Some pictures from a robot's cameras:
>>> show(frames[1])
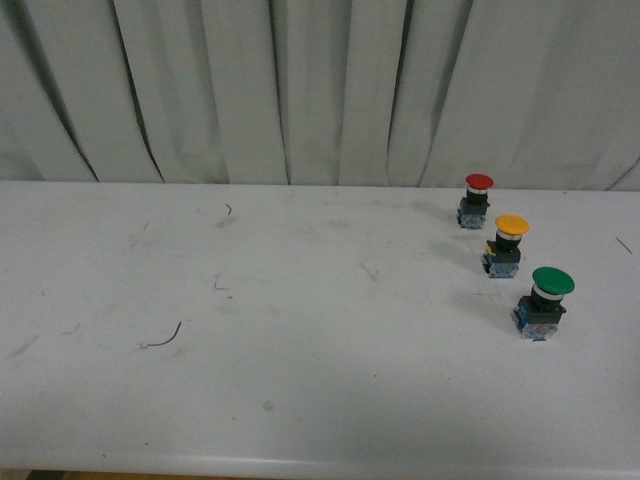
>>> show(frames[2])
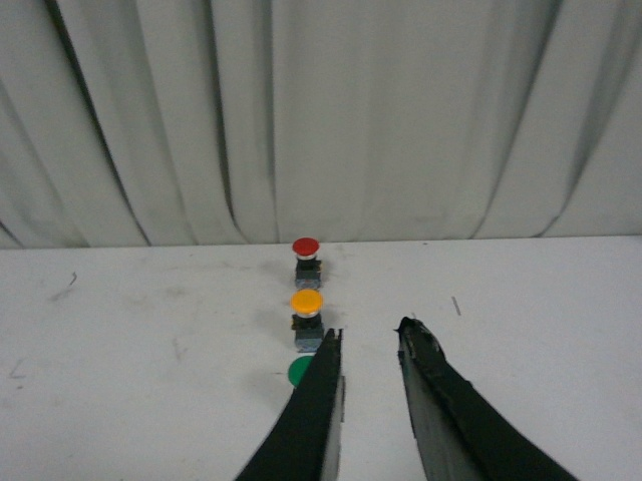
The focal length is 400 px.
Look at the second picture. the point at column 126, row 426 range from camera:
0.422 meters.
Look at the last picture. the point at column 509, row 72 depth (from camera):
0.504 meters.
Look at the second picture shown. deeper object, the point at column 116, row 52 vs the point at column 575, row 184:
The point at column 575, row 184.
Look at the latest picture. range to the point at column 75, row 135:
0.557 meters.
